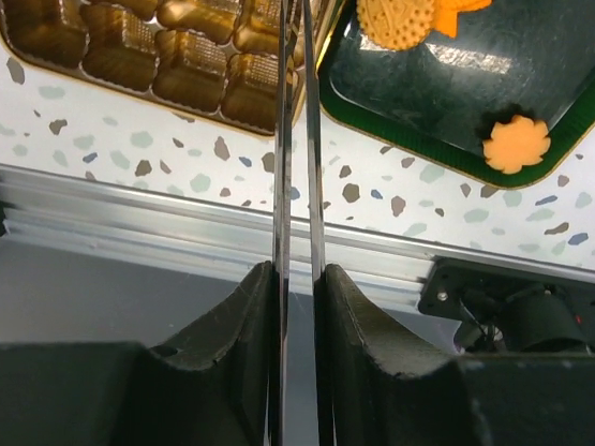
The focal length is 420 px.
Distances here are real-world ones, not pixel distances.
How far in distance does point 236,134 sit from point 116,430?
308 millimetres

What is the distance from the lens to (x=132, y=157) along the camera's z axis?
1.158 feet

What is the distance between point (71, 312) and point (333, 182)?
0.354 m

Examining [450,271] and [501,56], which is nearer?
[501,56]

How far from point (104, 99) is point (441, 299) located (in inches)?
13.34

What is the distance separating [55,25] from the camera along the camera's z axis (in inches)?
10.70

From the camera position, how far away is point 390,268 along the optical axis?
0.395m

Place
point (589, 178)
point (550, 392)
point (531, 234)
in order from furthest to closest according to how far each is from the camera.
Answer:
point (531, 234) → point (589, 178) → point (550, 392)

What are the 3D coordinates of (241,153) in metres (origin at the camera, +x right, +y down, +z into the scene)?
(-0.045, -0.055, 0.339)

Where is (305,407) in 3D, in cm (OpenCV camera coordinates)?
(0.9, 22.6, 51.5)

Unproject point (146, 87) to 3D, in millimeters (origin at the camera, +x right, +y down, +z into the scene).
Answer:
(-93, -83, 259)

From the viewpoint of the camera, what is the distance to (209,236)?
0.396 meters

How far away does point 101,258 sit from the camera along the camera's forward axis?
430 millimetres

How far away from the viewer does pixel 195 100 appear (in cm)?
26.5

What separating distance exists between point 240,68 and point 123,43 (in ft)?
0.247

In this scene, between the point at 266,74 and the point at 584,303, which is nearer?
the point at 266,74

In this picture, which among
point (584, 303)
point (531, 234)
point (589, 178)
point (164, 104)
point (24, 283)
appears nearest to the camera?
point (164, 104)

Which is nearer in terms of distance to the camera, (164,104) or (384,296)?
(164,104)

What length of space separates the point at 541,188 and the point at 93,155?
0.367 m

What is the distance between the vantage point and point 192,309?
1.514ft

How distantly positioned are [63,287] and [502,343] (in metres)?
0.514

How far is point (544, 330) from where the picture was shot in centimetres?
34.4

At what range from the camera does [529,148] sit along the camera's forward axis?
288 millimetres
